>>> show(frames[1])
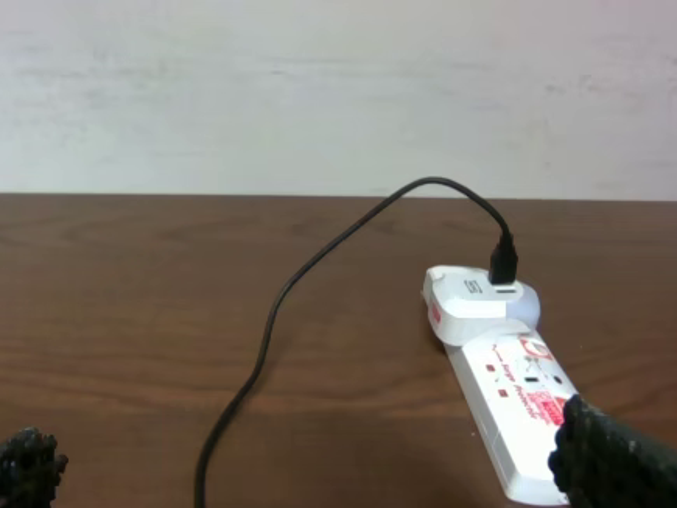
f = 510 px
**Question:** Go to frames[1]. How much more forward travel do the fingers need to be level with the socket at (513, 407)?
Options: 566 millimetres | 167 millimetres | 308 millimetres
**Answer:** 167 millimetres

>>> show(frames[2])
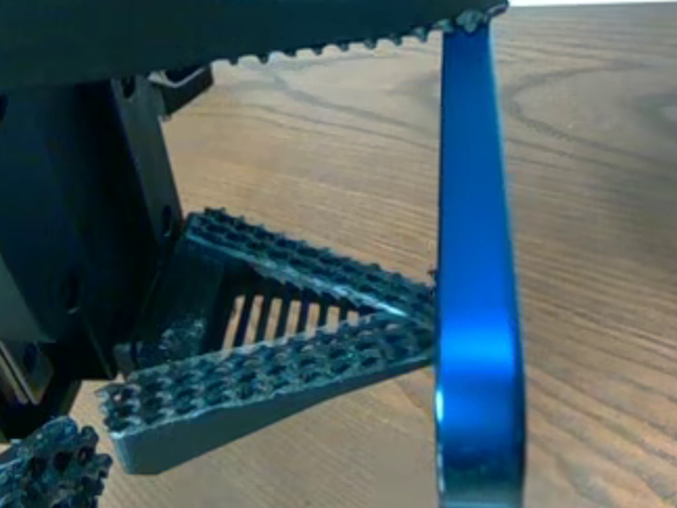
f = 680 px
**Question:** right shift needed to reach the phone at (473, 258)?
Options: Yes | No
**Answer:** Yes

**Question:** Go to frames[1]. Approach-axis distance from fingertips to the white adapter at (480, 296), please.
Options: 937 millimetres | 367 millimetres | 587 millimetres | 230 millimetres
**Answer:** 230 millimetres

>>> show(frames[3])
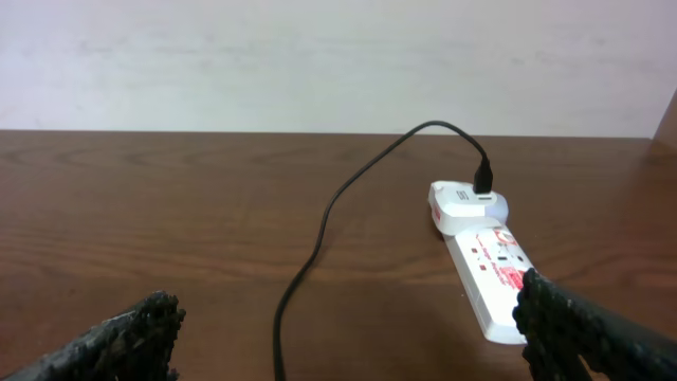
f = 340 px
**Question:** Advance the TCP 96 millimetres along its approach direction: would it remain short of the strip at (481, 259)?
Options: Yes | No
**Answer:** Yes

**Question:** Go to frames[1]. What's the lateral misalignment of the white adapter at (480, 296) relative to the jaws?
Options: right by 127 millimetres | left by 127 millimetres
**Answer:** right by 127 millimetres

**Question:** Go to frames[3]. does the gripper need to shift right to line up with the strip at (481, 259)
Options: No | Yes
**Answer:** Yes

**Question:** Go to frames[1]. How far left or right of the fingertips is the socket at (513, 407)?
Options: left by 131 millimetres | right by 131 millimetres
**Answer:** right by 131 millimetres

